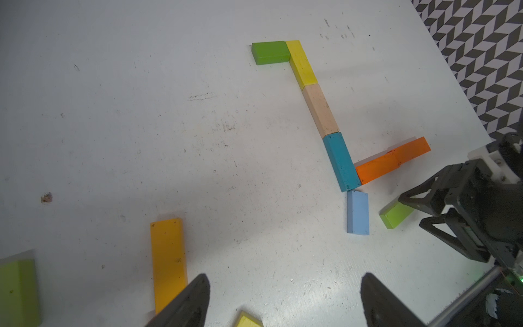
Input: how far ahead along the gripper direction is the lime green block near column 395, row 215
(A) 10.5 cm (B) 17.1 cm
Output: (B)
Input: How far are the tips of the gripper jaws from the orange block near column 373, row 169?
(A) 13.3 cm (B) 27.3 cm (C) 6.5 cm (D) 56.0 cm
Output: (B)
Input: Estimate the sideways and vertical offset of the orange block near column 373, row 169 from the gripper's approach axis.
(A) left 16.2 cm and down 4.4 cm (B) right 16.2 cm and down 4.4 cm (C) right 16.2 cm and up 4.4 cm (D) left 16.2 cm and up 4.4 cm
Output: (B)
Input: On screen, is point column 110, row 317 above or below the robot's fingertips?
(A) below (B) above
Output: (A)
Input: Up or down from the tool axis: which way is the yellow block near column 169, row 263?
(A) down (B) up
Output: (A)
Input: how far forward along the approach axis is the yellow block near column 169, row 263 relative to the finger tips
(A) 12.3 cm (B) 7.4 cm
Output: (B)
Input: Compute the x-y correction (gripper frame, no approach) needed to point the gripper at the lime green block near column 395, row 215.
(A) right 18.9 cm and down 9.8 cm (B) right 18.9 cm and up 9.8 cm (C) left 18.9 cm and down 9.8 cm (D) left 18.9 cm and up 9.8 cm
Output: (A)
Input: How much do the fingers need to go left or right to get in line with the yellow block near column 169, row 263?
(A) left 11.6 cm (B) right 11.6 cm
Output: (A)
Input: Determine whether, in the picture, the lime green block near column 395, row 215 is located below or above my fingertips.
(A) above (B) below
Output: (A)
